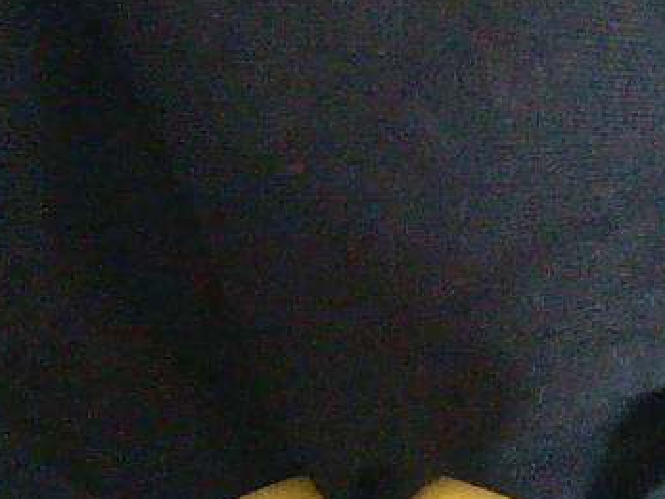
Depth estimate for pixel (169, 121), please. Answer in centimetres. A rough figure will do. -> Looks like 9 centimetres.
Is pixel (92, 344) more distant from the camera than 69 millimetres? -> yep
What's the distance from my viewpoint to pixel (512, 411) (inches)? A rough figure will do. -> Somewhere near 4 inches.
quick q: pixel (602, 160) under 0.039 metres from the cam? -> nope
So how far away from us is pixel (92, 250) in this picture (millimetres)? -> Estimated at 94 millimetres.
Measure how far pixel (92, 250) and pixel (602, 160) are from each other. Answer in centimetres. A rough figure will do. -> I get 7 centimetres.
